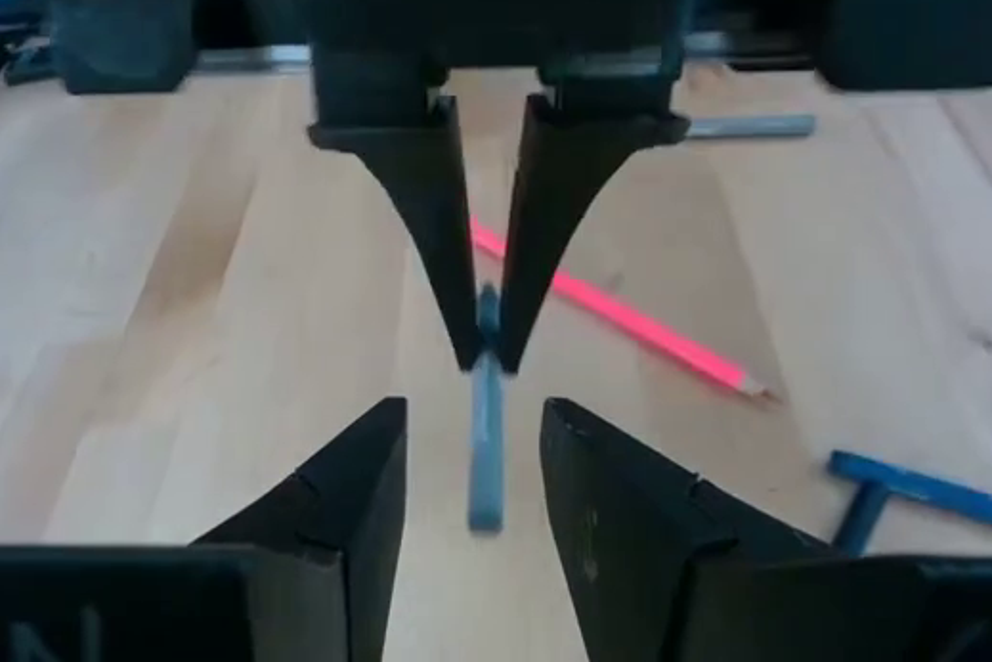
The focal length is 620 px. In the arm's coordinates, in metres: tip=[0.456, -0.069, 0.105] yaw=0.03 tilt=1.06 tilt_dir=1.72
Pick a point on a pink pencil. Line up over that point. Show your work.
Pink pencil: pixel (612, 312)
Where the gripper would land: (530, 605)
Error right in the picture ≈ 0.045 m
Error up in the picture ≈ 0.105 m
Picture right, in the arm's axes = (cos(yaw), sin(yaw)) = (cos(0.03), sin(0.03)) = (1.000, 0.030)
Picture up, in the arm's axes = (-sin(yaw), cos(yaw)) = (-0.030, 1.000)
Move = error right × picture right + error up × picture up = 0.045 × (1.000, 0.030) + 0.105 × (-0.030, 1.000) = (0.042, 0.106) m
New position = tip + move = (0.456, -0.069) + (0.042, 0.106) = (0.498, 0.037) m
Distance to move = √(0.042² + 0.106²) = 0.114 m
Already lined up (within 0.02 m)? 0.114 ≥ 0.02, so no
